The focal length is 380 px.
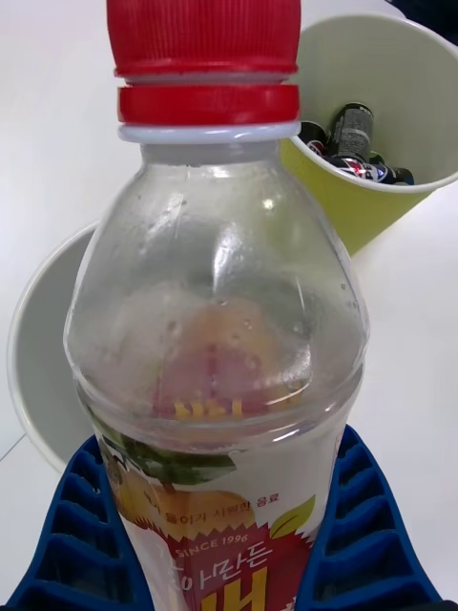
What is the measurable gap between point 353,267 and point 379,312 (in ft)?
0.235

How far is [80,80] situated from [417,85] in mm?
481

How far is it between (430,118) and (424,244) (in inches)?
8.17

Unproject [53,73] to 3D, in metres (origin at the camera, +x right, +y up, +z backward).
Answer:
(-0.269, 0.361, -0.574)

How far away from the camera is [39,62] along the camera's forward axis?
22.76 inches

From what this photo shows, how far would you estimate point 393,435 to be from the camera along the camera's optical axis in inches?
18.26

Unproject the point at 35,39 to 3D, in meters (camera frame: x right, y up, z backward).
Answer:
(-0.305, 0.426, -0.591)

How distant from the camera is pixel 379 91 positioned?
410 mm

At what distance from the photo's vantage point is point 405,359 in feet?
1.622

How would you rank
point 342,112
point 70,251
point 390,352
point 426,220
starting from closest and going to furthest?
point 70,251 → point 342,112 → point 390,352 → point 426,220

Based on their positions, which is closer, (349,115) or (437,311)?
(349,115)

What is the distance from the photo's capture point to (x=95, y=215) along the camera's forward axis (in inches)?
19.89

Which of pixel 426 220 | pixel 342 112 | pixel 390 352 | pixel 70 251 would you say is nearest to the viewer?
pixel 70 251

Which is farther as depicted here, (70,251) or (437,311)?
(437,311)

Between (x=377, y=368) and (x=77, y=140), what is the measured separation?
0.527m

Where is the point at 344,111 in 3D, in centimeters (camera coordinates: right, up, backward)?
(13.2, 22.0, -41.8)

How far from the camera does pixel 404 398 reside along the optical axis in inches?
18.86

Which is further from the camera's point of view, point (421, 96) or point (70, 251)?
point (421, 96)

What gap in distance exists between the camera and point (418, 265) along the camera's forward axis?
0.539 metres

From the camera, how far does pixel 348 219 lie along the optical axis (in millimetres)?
365

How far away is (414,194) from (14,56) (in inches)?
24.63

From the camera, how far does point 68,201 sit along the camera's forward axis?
51.1cm

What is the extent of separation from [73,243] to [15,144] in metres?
0.380
